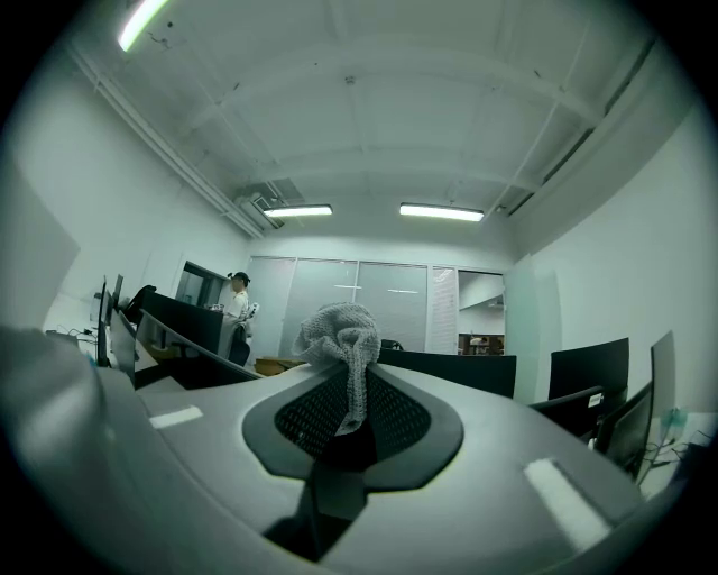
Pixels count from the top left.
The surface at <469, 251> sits 8.6 feet from the camera.
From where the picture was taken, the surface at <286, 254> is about 10.1 feet away.
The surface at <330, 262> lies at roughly 9.6 feet from the camera.
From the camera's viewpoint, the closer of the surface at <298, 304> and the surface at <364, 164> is the surface at <364, 164>.
